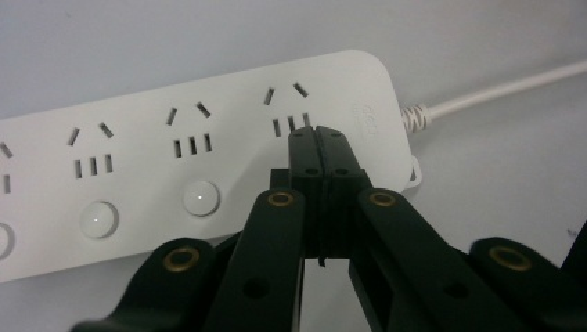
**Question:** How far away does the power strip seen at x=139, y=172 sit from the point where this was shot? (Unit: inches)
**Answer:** about 4.9 inches

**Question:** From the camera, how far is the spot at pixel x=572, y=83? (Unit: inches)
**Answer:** about 6.3 inches

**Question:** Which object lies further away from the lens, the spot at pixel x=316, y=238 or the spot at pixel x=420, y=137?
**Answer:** the spot at pixel x=420, y=137

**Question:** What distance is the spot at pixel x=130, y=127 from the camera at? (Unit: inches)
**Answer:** about 5.0 inches

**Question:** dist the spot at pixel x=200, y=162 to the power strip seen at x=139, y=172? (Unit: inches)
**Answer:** about 1.0 inches

